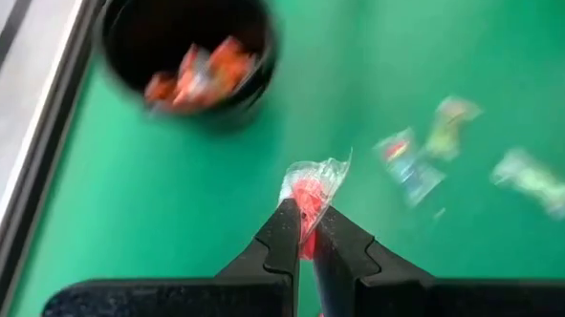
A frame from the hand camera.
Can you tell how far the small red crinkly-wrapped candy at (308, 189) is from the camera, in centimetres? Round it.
It's 11 centimetres away.
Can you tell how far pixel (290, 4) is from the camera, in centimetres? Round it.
It's 39 centimetres away.
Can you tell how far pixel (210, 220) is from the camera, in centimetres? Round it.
It's 32 centimetres away.
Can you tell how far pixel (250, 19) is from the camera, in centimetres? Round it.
It's 30 centimetres away.
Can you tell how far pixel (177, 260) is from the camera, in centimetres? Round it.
It's 31 centimetres away.
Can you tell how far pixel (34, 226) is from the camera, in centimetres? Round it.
It's 32 centimetres away.
